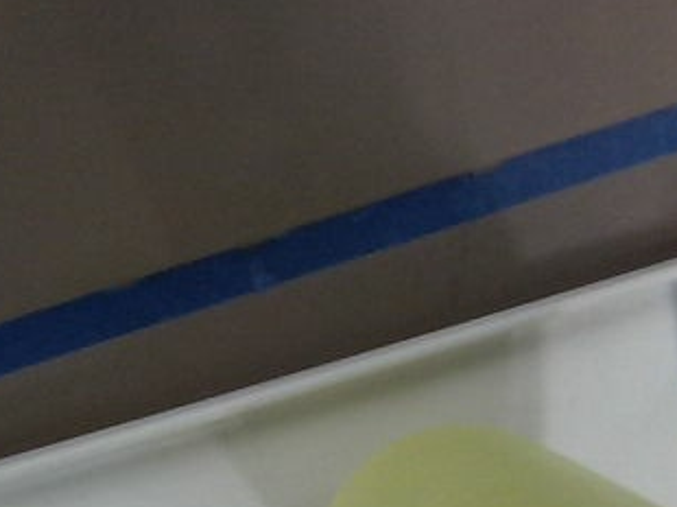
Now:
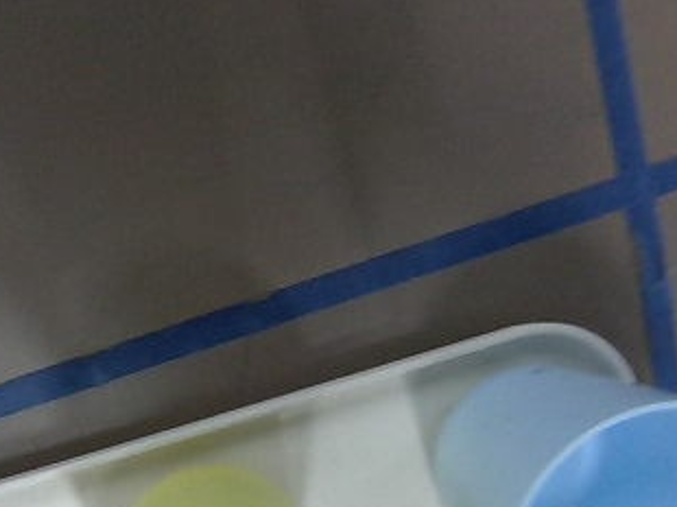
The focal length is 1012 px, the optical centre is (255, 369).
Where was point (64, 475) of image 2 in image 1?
[211, 419]
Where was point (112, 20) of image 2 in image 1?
out of view
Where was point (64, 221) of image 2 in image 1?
[224, 42]
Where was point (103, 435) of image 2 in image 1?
[262, 363]
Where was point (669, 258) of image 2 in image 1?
out of view
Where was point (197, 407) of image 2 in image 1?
[392, 323]
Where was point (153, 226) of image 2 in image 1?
[349, 55]
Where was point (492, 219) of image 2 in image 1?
out of view
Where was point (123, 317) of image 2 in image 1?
[299, 190]
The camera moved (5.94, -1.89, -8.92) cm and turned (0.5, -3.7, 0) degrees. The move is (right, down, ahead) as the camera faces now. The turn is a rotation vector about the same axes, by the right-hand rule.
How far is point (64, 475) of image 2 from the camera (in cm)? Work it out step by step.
In image 1: (211, 419)
Lens distortion: small
Without the rotation = (211, 419) rotated by (-0.5, 3.7, 0) degrees = (276, 428)
Parallax in x = 276 - 64 = 212 px
Pixels from centre = 276 - 255 = 21 px
Depth = (focal length * move right - pixels from centre * move ahead) / parallax = (1012 * 5.94 - 21 * (-8.92)) / 212 = (6011.28 - (-187.32)) / 212 = 6198.6 / 212 = 29.2 cm
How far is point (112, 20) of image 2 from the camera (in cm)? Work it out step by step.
In image 1: out of view, so can't triangulate
Estimated depth ≈ 27.0 cm
